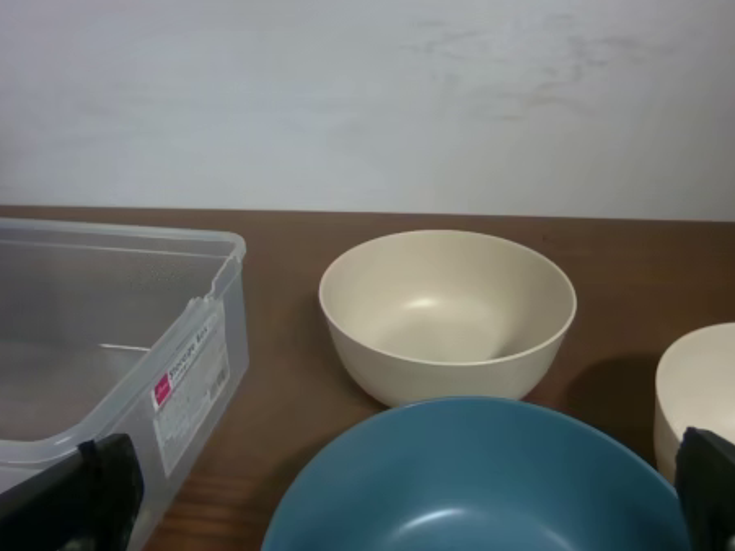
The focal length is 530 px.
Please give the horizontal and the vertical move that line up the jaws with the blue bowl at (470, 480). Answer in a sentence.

The alignment correction needed for the blue bowl at (470, 480) in the gripper's frame is 1.5 inches right and 5.3 inches down.

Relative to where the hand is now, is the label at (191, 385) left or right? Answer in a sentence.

With respect to the fingers, the label at (191, 385) is located on the left.

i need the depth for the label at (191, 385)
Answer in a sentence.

Relative to the camera, the label at (191, 385) sits at a depth of 11.2 inches.

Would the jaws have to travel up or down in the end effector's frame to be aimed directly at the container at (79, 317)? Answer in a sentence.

For pointing at the container at (79, 317), the required vertical shift in the gripper's frame is down.

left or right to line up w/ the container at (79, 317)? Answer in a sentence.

With respect to the fingers, the container at (79, 317) is located on the left.

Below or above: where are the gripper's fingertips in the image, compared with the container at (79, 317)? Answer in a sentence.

The gripper's fingertips appear below the container at (79, 317) in the image.

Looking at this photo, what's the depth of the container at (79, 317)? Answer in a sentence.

Along the camera's viewing axis, the container at (79, 317) is 15.3 inches out.

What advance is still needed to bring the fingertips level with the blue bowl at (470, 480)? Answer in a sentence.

For the fingertips to be even with the blue bowl at (470, 480), the arm must advance 4.9 inches.

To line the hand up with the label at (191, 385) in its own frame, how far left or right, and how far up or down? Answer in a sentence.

The alignment correction needed for the label at (191, 385) in the tool frame is 4.3 inches left and 4.1 inches down.

